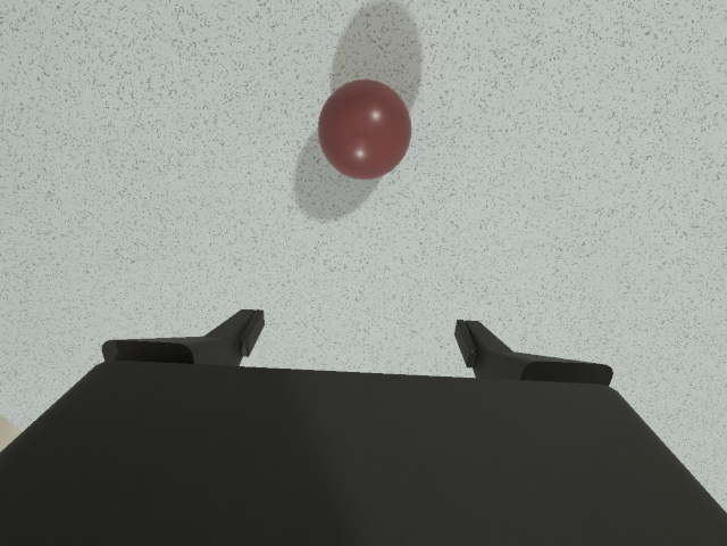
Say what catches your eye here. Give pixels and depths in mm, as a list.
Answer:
- ball (365, 129): 199 mm

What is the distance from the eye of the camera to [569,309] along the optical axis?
30.4 centimetres

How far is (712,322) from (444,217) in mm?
244

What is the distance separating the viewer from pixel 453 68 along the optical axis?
0.773 ft

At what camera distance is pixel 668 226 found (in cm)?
27.4

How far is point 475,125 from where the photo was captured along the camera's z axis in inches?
9.80

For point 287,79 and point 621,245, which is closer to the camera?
point 287,79

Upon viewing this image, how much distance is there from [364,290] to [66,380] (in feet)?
0.97

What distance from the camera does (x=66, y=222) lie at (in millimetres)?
284

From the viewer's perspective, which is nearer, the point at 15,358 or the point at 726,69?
the point at 726,69

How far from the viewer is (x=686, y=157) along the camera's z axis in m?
0.25

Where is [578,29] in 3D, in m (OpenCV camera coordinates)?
(0.131, -0.148, 0.225)

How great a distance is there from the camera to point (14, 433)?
1.39 m

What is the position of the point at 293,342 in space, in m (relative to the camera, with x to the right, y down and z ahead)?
(-0.061, 0.061, 0.324)

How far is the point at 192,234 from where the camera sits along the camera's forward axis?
0.29 metres

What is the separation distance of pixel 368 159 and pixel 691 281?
0.28 meters

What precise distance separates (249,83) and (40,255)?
0.22 meters

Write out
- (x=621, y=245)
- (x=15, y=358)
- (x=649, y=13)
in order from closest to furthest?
1. (x=649, y=13)
2. (x=621, y=245)
3. (x=15, y=358)
